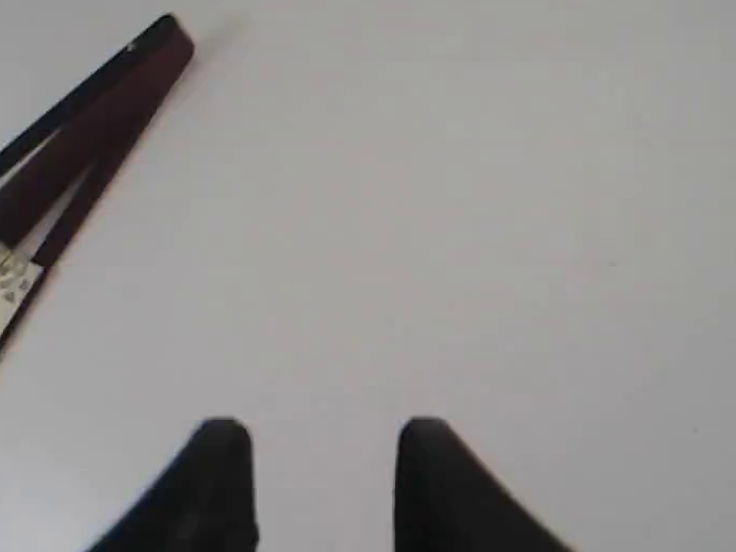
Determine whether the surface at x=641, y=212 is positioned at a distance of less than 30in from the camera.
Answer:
yes
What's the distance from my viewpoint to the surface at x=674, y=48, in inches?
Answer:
15.3
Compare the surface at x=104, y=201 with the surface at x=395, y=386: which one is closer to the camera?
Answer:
surface at x=395, y=386
